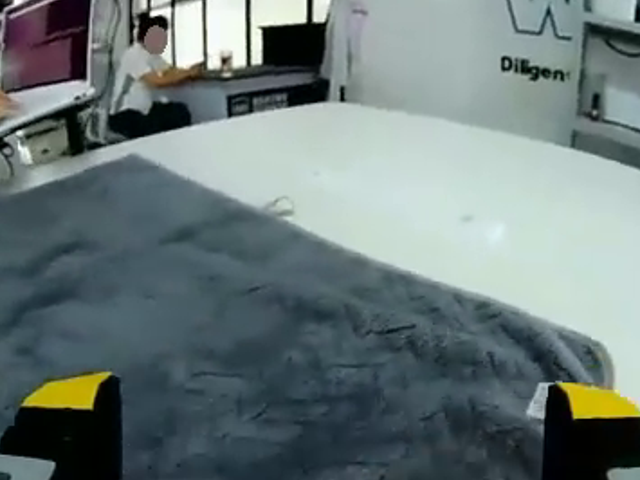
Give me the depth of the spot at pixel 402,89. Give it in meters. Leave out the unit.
2.557

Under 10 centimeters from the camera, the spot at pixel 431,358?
no

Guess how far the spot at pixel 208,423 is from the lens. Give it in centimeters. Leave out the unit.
18.0

